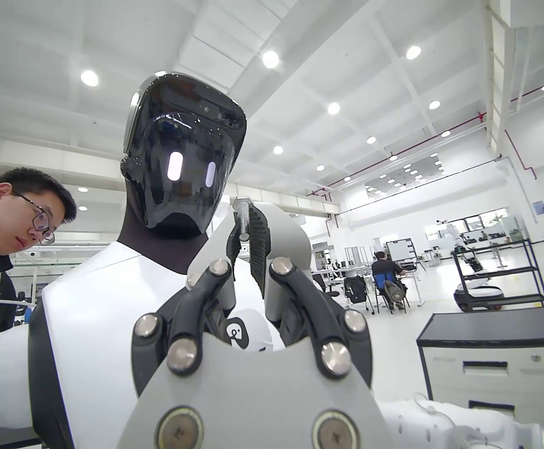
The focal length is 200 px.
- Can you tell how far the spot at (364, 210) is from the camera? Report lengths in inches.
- around 256.6 inches
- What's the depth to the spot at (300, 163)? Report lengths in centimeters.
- around 551.8 centimeters
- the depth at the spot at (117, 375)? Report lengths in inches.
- around 6.2 inches
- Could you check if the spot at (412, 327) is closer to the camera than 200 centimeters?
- no
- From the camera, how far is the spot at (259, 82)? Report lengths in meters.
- around 3.593 meters
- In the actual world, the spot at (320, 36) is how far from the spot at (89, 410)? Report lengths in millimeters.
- around 3976 millimeters
